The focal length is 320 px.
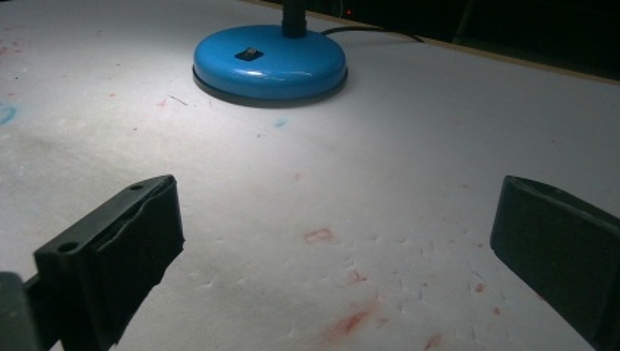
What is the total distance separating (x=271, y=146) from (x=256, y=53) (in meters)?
0.103

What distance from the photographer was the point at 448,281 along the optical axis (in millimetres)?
143

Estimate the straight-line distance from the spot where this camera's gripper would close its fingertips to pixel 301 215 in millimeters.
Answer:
59

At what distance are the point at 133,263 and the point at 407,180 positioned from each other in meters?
0.163

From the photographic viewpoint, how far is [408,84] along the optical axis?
1.011 feet

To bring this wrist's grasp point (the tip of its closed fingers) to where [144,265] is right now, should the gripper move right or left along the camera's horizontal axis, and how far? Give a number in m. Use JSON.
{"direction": "left", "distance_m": 0.045}

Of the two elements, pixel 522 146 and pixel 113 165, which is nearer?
pixel 113 165

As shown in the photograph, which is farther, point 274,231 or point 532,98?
point 532,98

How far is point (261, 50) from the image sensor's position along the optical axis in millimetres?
279

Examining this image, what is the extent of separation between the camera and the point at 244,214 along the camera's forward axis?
0.544 ft

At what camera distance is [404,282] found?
5.55 inches

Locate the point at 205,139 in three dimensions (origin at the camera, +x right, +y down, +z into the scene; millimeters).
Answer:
(-70, -24, 214)

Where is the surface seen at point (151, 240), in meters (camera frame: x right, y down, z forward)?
(-0.036, 0.015, 0.073)

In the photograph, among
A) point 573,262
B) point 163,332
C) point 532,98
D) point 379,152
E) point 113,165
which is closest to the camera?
point 573,262

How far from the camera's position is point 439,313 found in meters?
0.131

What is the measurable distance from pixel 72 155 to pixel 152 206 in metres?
0.162

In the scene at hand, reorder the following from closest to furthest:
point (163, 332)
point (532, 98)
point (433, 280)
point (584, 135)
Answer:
point (163, 332), point (433, 280), point (584, 135), point (532, 98)

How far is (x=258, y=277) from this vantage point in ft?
0.455

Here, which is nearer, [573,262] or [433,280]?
[573,262]

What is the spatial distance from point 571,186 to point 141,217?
245 mm

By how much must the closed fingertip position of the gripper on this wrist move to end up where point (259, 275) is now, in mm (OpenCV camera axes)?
(-31, 38, 27)

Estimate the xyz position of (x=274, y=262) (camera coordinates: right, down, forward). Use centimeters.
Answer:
(-1.6, 4.0, 14.5)

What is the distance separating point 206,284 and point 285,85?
165 mm

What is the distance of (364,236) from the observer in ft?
0.526

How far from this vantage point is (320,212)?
0.171m

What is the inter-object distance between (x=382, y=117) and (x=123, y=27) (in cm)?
33.7

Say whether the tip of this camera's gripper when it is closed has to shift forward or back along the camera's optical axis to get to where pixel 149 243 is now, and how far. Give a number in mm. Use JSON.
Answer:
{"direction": "back", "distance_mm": 41}
